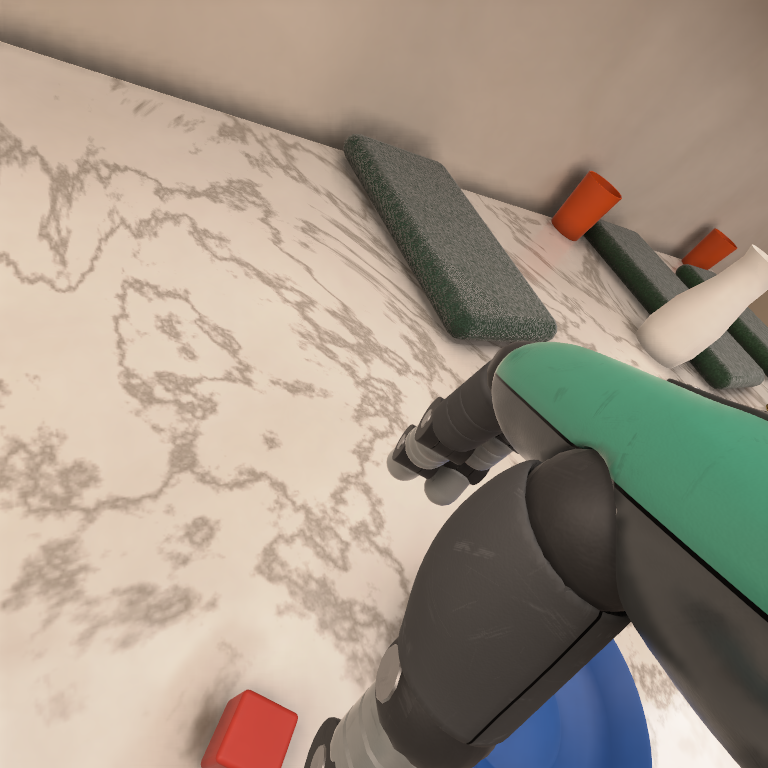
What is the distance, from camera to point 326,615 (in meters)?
0.346

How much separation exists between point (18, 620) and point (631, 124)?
1309 millimetres

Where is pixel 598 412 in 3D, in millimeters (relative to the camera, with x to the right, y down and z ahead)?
(43, 6, 99)

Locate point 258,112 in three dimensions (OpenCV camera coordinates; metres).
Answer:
(-0.189, -0.409, 0.750)

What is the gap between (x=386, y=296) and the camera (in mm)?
630

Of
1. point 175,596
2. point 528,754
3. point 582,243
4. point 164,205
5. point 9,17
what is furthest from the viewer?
point 582,243

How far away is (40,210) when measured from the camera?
43.4 centimetres

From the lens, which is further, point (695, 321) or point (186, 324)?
point (695, 321)

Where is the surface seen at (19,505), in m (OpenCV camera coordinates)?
(-0.215, 0.072, 0.294)

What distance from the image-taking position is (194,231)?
0.520m

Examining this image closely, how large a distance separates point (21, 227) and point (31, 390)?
167mm

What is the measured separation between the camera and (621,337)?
0.961 m

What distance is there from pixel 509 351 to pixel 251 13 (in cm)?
70.5

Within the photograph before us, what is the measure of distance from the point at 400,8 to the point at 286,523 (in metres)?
0.728

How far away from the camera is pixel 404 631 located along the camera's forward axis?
11.2cm

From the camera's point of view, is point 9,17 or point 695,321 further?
point 695,321

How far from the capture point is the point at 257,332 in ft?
1.567

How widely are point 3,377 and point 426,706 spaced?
1.171ft

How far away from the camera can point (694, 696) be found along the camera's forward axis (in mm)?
69

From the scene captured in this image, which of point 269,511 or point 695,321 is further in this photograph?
point 695,321

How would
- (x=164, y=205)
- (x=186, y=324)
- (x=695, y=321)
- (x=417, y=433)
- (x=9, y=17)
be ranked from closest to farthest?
(x=417, y=433)
(x=186, y=324)
(x=164, y=205)
(x=9, y=17)
(x=695, y=321)

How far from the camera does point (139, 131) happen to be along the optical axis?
1.894 ft

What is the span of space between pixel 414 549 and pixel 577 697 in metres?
0.169
